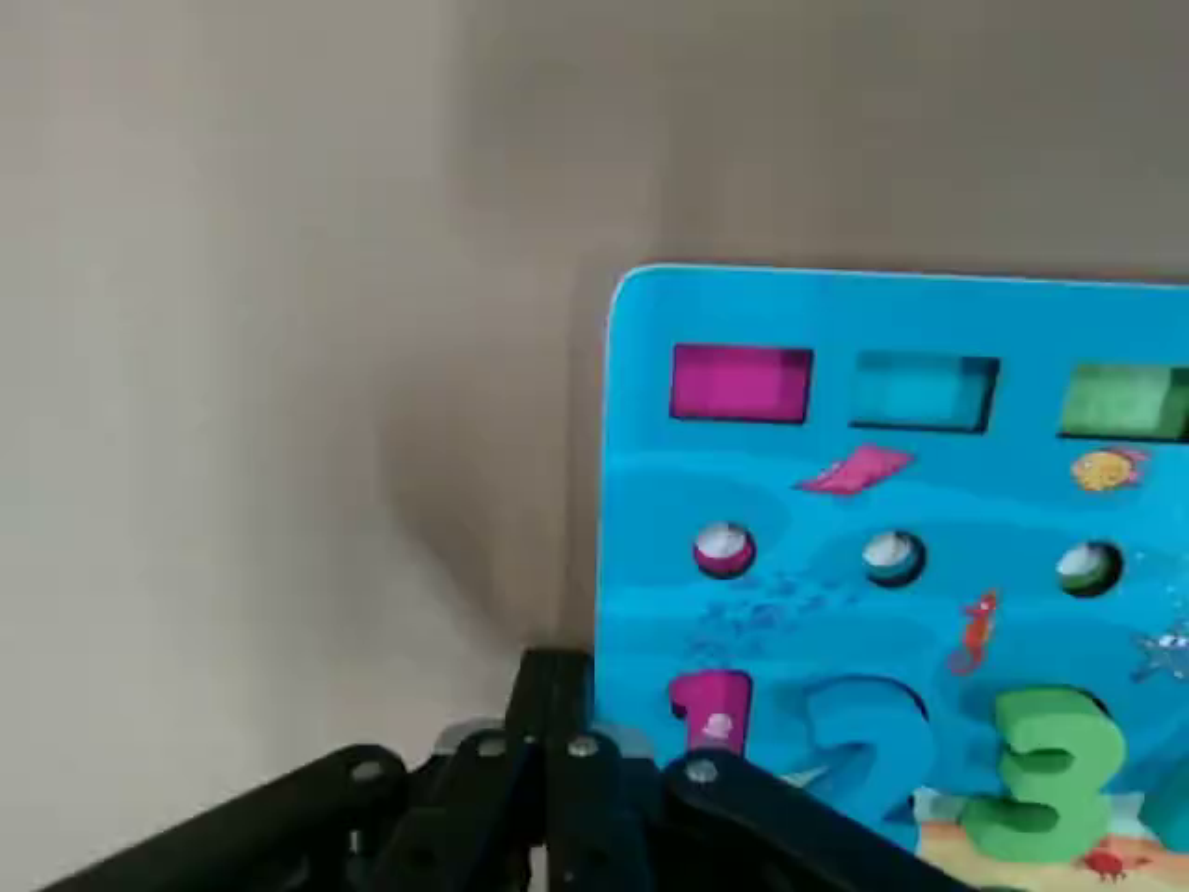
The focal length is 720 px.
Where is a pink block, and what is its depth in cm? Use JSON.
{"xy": [719, 381], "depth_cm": 12.6}
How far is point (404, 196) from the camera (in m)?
0.13
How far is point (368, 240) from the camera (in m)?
0.13
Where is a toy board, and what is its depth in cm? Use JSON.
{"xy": [894, 556], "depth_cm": 13.5}
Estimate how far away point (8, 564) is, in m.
0.16
